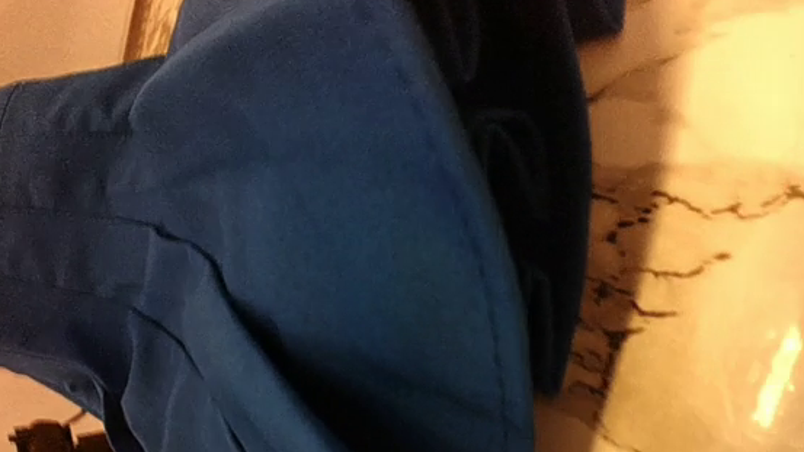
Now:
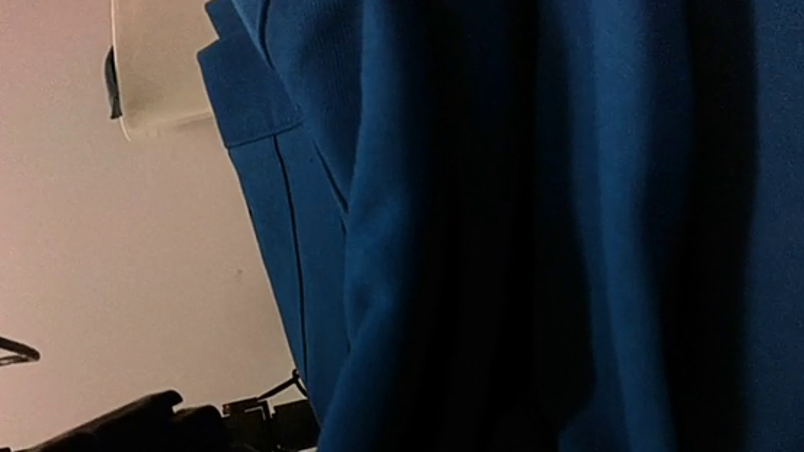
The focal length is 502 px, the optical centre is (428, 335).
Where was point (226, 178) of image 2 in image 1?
hidden
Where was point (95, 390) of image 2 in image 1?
out of view
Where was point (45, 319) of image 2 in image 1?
out of view
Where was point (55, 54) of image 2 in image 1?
out of view
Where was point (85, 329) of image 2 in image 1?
out of view
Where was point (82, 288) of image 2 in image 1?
out of view
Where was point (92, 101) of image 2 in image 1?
out of view
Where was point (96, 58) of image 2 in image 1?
out of view
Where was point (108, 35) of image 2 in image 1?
out of view
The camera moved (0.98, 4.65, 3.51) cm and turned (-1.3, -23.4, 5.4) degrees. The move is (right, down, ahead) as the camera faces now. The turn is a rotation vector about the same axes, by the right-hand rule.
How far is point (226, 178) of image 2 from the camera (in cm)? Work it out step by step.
Match in image 1: hidden, so can't triangulate
Estimated depth ≈ 64.9 cm
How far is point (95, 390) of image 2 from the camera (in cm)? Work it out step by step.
Match in image 1: out of view, so can't triangulate
Estimated depth ≈ 66.4 cm
